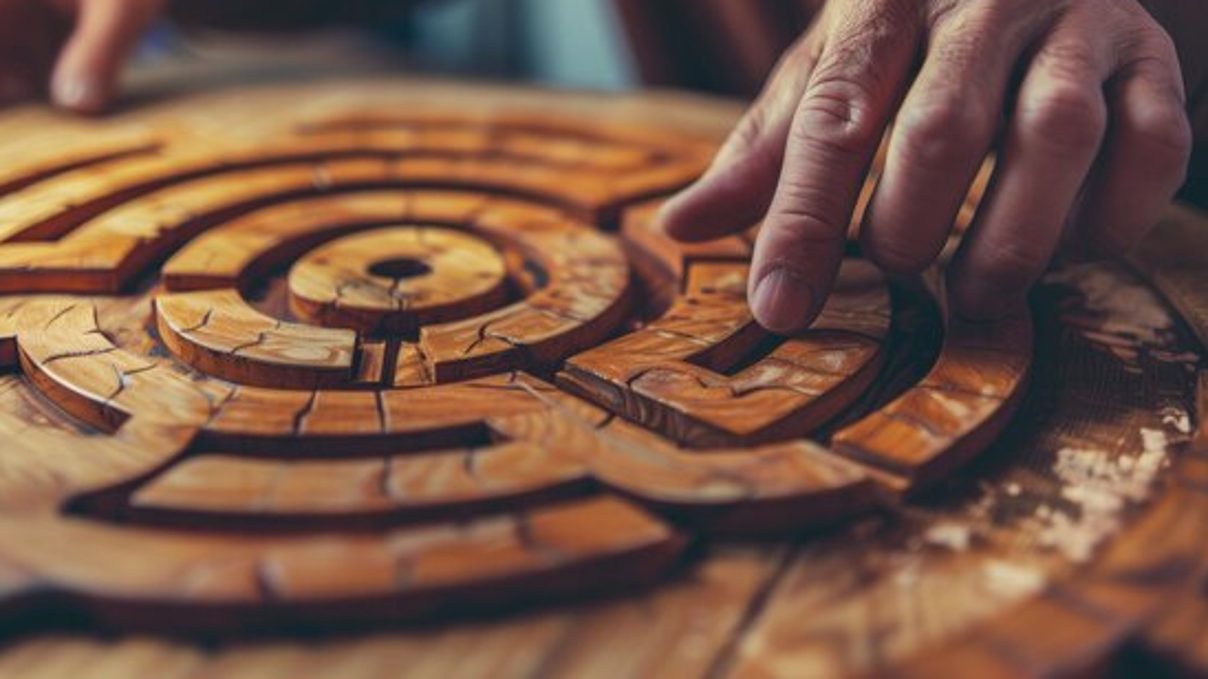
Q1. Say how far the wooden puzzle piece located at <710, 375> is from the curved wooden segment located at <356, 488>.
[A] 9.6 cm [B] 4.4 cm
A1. [A] 9.6 cm

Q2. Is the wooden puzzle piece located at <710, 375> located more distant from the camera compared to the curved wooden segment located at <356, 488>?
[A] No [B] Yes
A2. [B] Yes

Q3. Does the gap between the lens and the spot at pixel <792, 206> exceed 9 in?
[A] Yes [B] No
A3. [A] Yes

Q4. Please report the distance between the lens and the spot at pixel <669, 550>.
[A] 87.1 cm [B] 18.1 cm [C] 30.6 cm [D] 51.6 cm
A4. [C] 30.6 cm

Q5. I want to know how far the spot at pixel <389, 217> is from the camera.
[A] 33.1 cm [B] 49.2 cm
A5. [B] 49.2 cm

